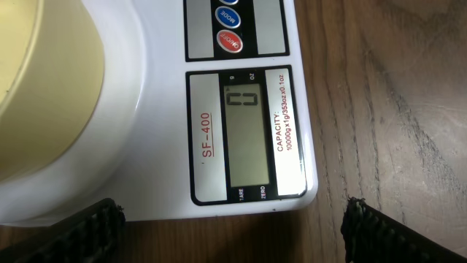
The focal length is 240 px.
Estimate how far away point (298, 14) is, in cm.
14.7
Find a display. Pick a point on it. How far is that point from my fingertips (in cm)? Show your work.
Where the fingertips would meet: pixel (232, 215), depth ≈ 9.5 cm
Display: pixel (242, 95), depth ≈ 12.5 cm
Ahead = object depth - fingertip depth = 12.5 - 9.5 = 3.0 cm
Right of the fingertips ≈ 0.5 cm
Down from the fingertips ≈ -5.3 cm
Straight-line distance = √(ahead² + right² + down²) = √(3.0² + 0.5² + (-5.3)²) = 6.1 cm
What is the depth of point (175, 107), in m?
0.12
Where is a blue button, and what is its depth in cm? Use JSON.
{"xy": [228, 17], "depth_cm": 13.4}
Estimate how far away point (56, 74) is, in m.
0.08
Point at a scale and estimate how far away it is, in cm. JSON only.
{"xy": [197, 136], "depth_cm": 12.0}
